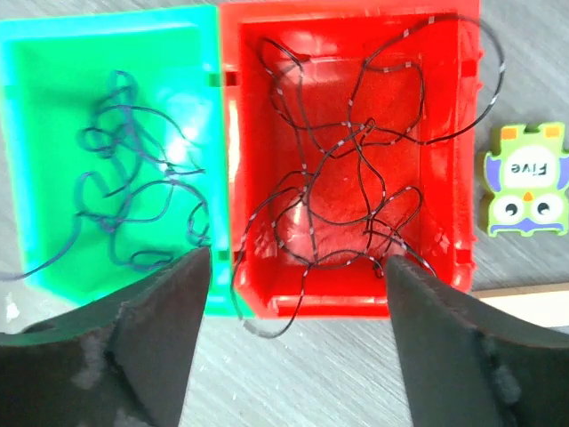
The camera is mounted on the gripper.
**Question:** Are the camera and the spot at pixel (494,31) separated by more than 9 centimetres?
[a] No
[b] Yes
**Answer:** b

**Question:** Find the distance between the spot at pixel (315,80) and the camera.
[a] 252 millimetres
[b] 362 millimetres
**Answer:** a

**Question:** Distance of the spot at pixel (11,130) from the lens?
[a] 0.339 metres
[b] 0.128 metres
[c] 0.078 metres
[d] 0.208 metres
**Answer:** d

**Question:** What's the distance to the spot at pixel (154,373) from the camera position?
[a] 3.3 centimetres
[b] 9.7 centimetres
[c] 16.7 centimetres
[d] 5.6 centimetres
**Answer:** b

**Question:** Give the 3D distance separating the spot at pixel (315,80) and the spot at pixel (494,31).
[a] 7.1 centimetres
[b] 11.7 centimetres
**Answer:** b

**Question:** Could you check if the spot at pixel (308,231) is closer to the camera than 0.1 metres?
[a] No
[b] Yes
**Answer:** a

